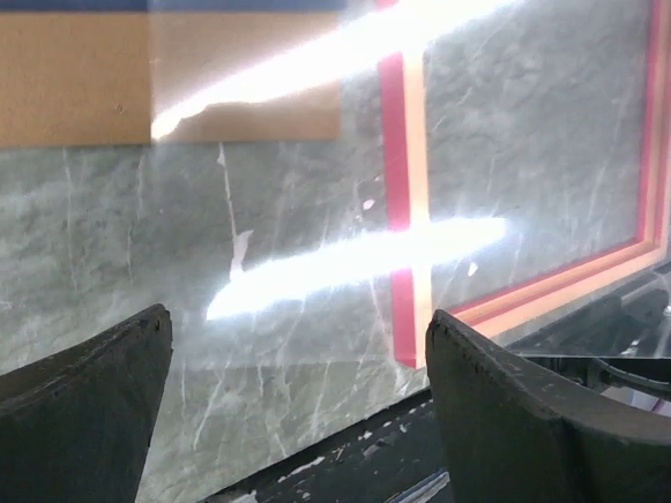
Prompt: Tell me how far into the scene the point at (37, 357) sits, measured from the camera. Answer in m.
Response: ~0.201 m

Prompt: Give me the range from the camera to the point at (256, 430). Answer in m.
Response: ~0.269 m

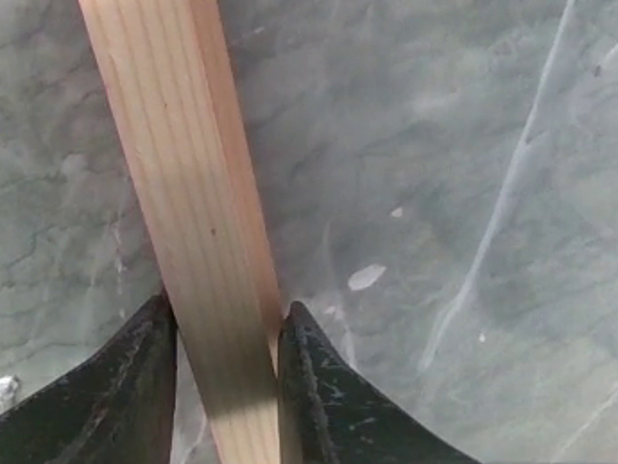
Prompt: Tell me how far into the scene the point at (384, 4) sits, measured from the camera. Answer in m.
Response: ~0.137 m

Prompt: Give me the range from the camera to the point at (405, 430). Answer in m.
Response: ~0.086 m

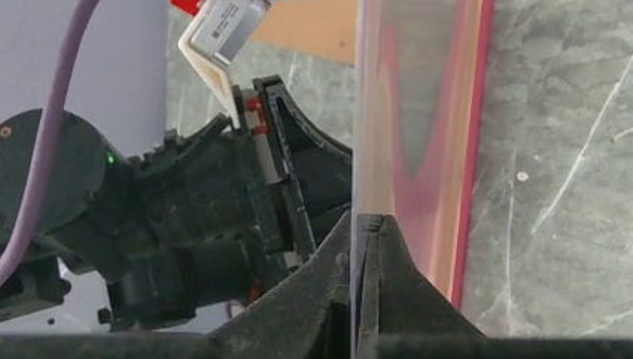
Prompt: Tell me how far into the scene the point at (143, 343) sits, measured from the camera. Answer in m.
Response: ~0.035 m

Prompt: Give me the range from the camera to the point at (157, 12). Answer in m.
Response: ~0.836 m

